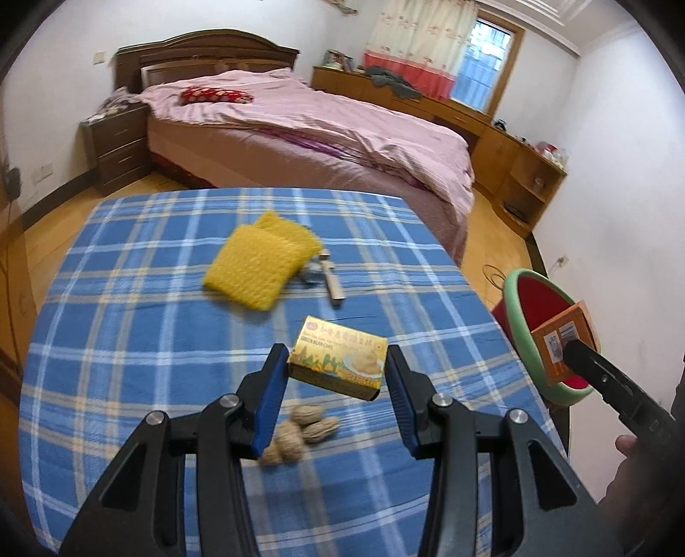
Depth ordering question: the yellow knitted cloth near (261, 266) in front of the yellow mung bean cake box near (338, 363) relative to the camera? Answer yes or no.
No.

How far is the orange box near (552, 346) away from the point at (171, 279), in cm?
Best guess: 33.7 cm.

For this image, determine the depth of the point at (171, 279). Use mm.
It's roughly 233 mm from the lens.

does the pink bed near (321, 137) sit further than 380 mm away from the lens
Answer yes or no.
Yes.

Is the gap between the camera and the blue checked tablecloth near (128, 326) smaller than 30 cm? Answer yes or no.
Yes.

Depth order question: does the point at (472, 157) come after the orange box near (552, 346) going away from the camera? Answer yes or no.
Yes.

